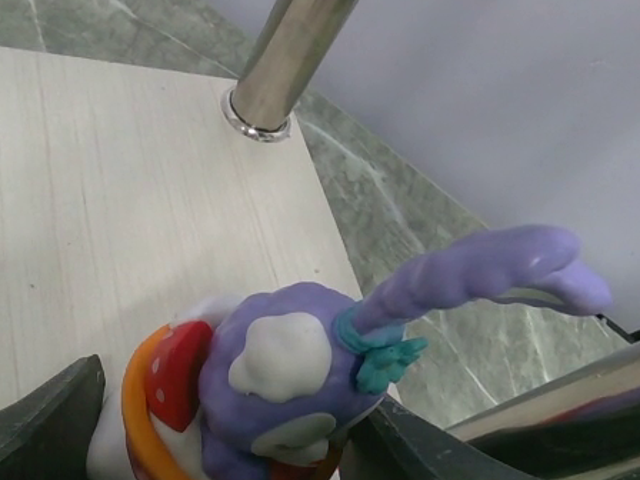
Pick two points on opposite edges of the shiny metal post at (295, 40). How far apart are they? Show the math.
Real span ≈ 2.4 cm
Edge pixels: (265, 24), (324, 56)
Apparent span = √((324 - 265)² + (56 - 24)²) = 67 px
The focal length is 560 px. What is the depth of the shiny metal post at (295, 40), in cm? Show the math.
Distance from the camera = focal length × real span / apparent span = 560 × 2.4 / 67 = 20.1 cm
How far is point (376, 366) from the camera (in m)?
0.090
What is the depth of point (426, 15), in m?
0.348
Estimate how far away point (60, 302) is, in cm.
16.2
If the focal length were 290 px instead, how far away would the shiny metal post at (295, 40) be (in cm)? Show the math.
Distance from the camera = focal length × real span / apparent span = 290 × 2.4 / 67 = 10.4 cm
